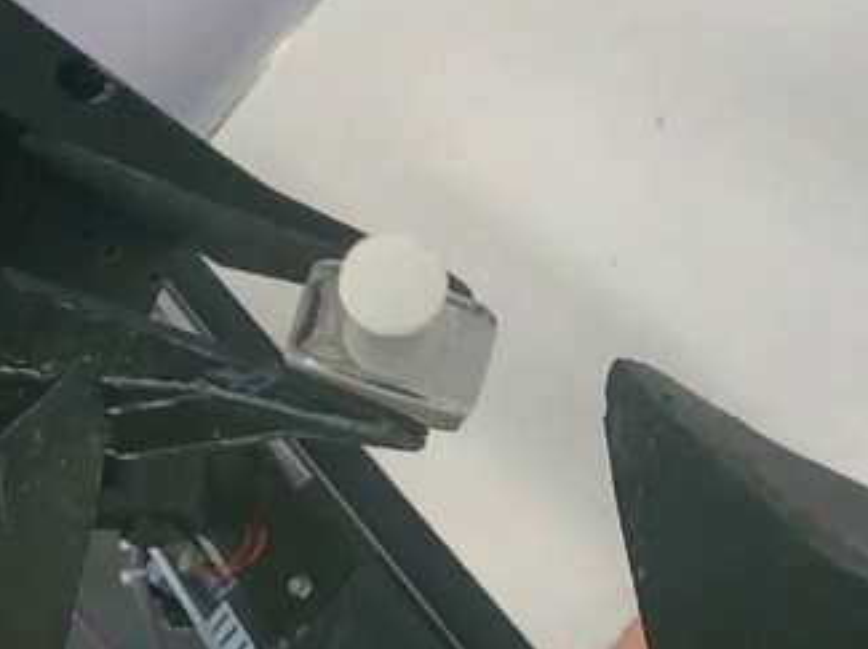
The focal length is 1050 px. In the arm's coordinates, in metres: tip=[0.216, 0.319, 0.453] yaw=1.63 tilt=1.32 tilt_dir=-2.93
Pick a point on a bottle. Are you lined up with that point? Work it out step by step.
Bottle: at (393, 335)
Going straight down, the gripper lands at: (836, 599)
Gap right in the picture ~ -0.002 m
Gap up in the picture ~ 0.012 m
Picture right, in the arm's axes = (cos(yaw), sin(yaw)) = (cos(1.63), sin(1.63)) = (-0.059, 0.998)
Picture up, in the arm's axes = (-sin(yaw), cos(yaw)) = (-0.998, -0.059)
Move = gap right * picture right + gap up * picture up = -0.002 * (-0.059, 0.998) + 0.012 * (-0.998, -0.059) = (-0.012, -0.003) m
New position = tip + move = (0.216, 0.319) + (-0.012, -0.003) = (0.204, 0.316) m
Length of the move = sqrt((-0.012)**2 + (-0.003)**2) = 0.012 m
Lined up (within 0.02 m)? 0.012 < 0.02, so yes
